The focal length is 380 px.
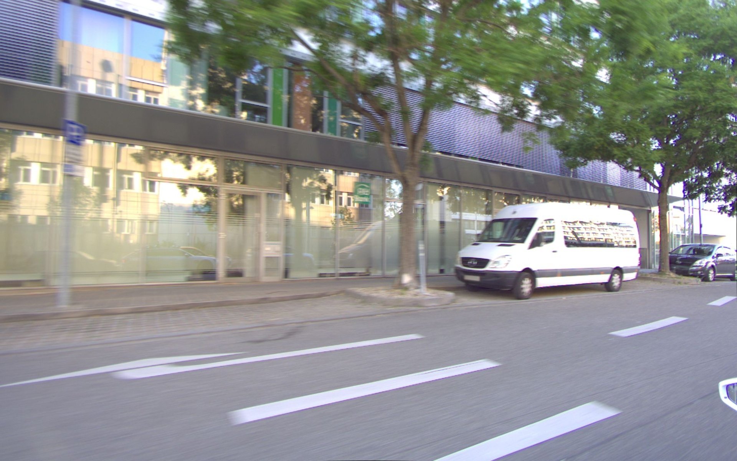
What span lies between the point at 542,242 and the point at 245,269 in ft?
27.9

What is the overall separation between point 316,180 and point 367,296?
5470mm

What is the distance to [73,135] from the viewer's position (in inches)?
279

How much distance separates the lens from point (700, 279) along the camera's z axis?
15034 mm

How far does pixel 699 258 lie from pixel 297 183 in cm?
1660

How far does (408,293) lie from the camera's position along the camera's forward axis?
827cm

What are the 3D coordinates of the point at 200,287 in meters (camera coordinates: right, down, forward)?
(-4.28, 1.29, 9.44)

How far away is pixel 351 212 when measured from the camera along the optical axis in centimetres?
1911

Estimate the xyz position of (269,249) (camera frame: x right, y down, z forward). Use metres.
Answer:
(-3.07, 0.46, 11.37)

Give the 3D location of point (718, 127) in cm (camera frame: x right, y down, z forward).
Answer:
(1075, -315, 1170)

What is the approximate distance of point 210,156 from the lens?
11.3 metres

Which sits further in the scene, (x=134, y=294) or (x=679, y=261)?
(x=679, y=261)

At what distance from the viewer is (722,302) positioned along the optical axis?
9.43 m

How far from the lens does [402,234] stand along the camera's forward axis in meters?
9.00

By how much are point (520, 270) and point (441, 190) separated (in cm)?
641

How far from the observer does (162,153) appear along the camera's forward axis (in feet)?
33.7

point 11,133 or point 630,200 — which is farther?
point 630,200

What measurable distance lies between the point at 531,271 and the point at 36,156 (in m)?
12.5

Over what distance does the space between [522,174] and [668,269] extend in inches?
290

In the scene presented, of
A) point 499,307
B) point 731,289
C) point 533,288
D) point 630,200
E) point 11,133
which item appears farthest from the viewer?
point 630,200

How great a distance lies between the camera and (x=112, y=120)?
885 centimetres

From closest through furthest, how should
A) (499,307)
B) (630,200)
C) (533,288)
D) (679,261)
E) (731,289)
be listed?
(499,307)
(533,288)
(731,289)
(679,261)
(630,200)

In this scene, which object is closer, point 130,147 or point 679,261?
point 130,147
